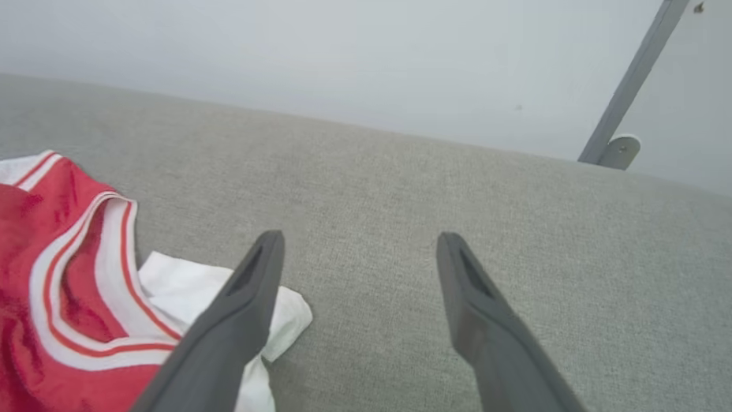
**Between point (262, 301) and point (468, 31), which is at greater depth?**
Farther: point (468, 31)

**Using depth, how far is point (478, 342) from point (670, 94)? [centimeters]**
About 58.3 centimetres apart.

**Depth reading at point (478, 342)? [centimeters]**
Roughly 8.6 centimetres from the viewpoint.

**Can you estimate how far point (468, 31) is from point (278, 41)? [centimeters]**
Roughly 23.3 centimetres.

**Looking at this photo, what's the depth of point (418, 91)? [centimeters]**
It's about 49.5 centimetres away.

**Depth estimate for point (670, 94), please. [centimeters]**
Point (670, 94) sits about 50.1 centimetres away.

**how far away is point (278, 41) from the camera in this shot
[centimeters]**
I'd say 48.1 centimetres.

